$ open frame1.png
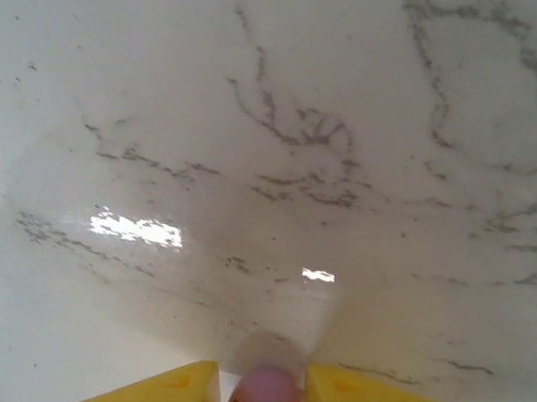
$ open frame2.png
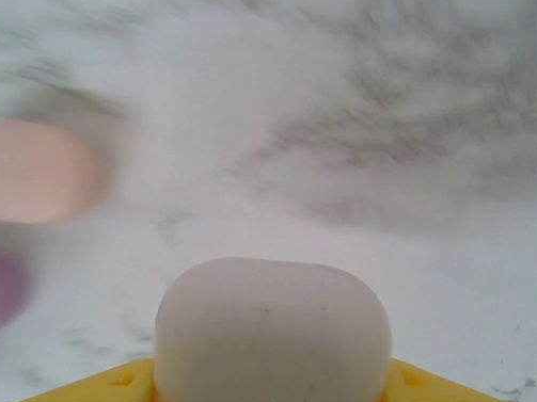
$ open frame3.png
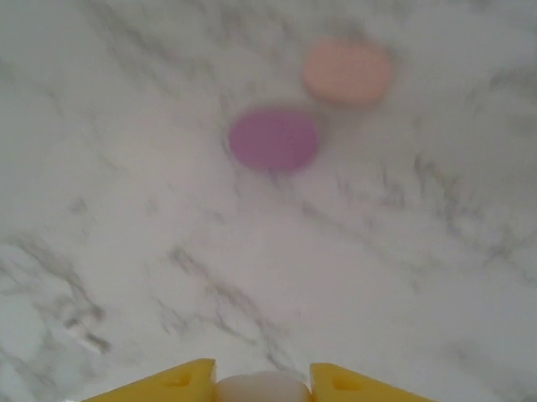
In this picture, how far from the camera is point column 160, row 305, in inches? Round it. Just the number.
11
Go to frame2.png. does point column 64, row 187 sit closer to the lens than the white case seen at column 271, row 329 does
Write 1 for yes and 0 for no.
0
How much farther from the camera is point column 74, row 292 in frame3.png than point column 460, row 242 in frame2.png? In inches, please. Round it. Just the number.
5
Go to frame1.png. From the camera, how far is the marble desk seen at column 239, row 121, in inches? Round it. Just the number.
3
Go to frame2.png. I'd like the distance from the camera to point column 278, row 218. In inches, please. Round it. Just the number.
7
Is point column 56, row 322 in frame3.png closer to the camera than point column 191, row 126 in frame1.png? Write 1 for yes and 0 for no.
0
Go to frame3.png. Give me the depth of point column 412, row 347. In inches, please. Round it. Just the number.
11
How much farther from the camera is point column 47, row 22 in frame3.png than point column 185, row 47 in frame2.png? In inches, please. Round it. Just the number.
6
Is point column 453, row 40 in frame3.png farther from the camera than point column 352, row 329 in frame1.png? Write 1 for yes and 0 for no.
1
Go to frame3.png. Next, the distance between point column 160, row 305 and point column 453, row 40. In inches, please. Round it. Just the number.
11
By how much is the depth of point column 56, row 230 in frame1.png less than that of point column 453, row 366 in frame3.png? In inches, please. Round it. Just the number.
7
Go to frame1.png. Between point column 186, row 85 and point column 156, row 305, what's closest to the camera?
point column 186, row 85
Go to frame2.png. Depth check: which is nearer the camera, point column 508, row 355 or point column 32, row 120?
point column 508, row 355
